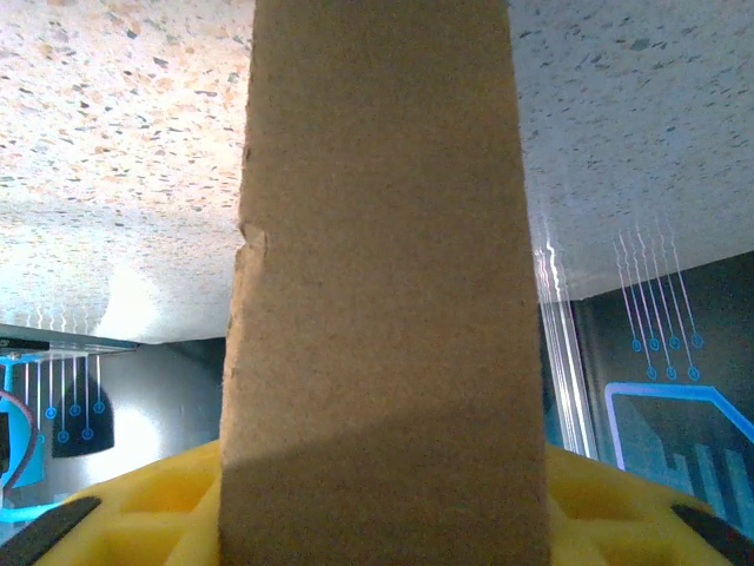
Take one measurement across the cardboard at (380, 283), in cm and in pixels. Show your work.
Real size ~ 3.9 cm
Edges: (235, 283), (534, 283)
Apparent size = 534 - 235 = 299 px
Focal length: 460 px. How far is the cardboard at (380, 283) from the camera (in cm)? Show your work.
Depth = focal length * real size / apparent size = 460 * 3.9 / 299 = 6.0 cm
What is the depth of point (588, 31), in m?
0.10
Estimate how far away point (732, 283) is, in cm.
48.7
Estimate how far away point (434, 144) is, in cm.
6.1
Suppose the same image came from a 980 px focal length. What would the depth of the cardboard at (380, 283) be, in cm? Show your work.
Depth = focal length * real size / apparent size = 980 * 3.9 / 299 = 12.8 cm
